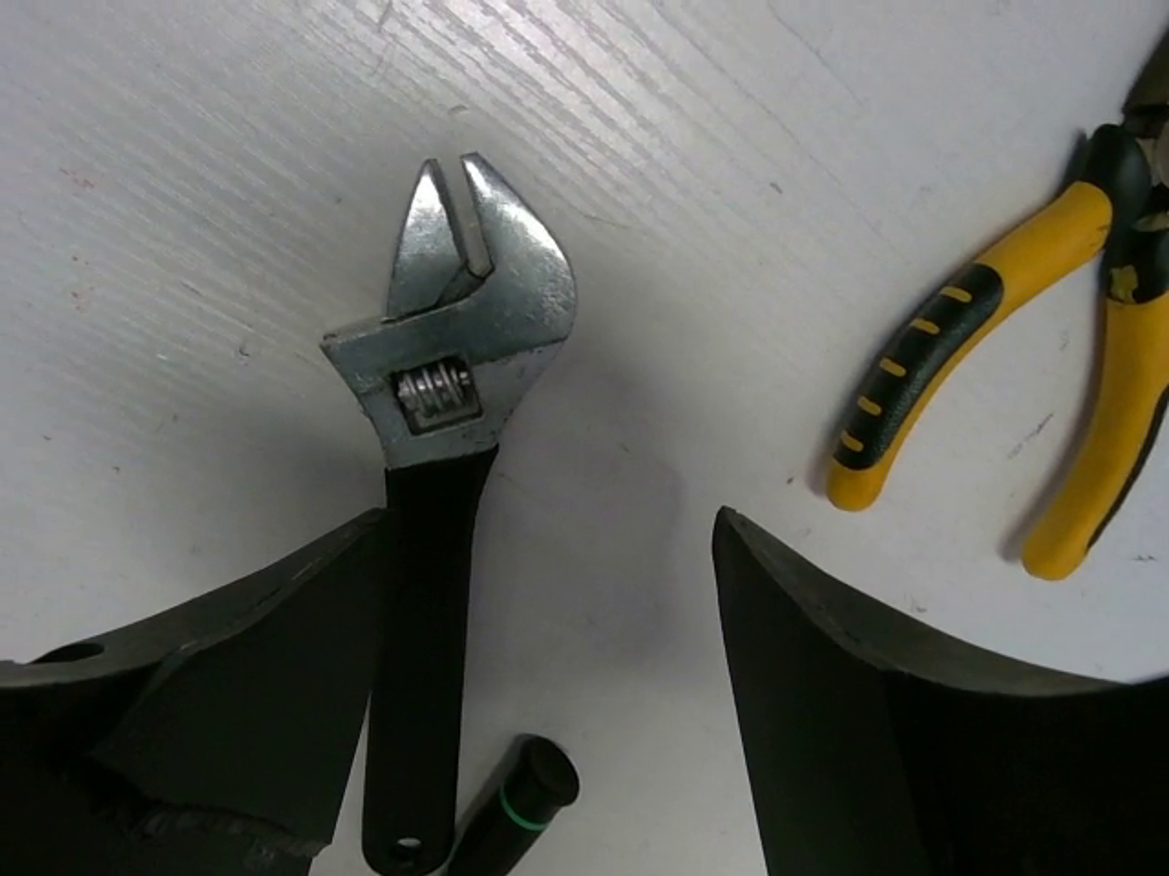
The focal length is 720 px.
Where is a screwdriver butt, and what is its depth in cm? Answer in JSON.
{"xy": [521, 802], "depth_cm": 18.4}
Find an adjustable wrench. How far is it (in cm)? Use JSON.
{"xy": [450, 365], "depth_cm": 14.3}
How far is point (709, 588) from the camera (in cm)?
18.4
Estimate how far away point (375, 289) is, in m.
0.143
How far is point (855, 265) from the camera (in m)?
0.156
